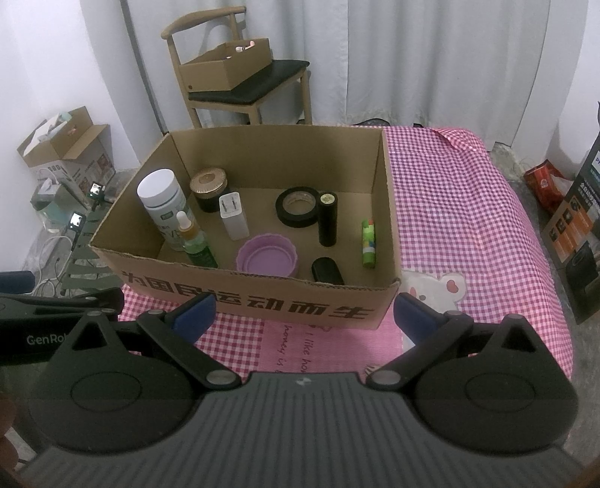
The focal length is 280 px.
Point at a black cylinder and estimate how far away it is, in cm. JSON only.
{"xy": [327, 218], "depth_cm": 30.0}
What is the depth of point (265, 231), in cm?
35.0
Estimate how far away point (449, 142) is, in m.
0.462
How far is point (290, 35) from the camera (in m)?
1.081
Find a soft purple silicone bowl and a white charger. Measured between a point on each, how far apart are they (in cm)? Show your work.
Soft purple silicone bowl: pixel (267, 257), depth ≈ 31.9 cm
White charger: pixel (233, 216), depth ≈ 32.1 cm
Difference across the image ≈ 6.3 cm
Depth difference = 32.1 − 31.9 = 0.2 cm
Straight-line distance = √(difference across the image² + depth difference²) = √(6.3² + 0.2²) = 6.3 cm
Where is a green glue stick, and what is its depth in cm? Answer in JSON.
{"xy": [368, 243], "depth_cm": 31.5}
